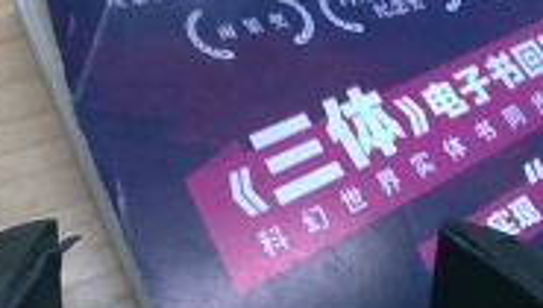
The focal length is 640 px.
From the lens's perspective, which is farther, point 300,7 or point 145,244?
point 300,7

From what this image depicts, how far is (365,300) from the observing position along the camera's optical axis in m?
0.12

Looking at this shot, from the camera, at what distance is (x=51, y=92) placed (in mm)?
129

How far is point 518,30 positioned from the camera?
16.8 cm

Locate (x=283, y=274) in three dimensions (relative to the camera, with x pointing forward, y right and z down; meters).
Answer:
(0.113, 0.002, 0.021)

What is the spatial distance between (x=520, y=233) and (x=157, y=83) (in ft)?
0.26

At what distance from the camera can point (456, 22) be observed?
0.16 metres

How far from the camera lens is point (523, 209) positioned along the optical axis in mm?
138

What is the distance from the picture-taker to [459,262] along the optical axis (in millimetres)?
90

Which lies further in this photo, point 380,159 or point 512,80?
point 512,80

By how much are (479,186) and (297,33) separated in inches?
1.98

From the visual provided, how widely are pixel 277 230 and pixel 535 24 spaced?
0.09m

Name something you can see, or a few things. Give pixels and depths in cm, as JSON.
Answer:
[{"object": "book", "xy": [438, 98], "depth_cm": 14.8}]

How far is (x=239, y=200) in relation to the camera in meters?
0.12

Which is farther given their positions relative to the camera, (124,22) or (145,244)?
(124,22)

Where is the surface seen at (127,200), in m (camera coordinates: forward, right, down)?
(0.111, -0.026, 0.008)

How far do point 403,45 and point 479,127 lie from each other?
2.5 centimetres

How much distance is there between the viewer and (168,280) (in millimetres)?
106
